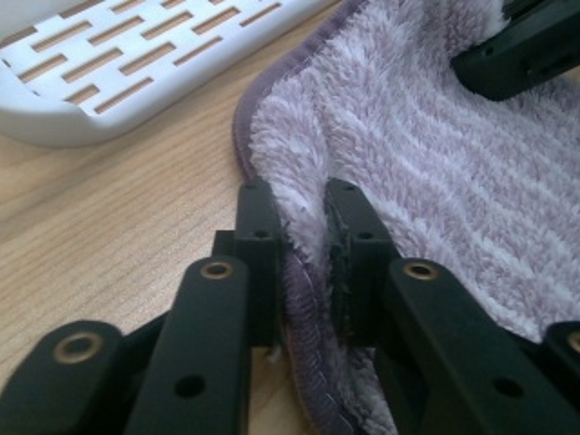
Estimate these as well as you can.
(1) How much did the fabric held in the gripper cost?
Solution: I can't tell its price from the photo.
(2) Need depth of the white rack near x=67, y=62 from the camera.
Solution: 12.9cm
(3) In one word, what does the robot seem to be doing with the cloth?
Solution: Folding
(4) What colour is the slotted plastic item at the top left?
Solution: White
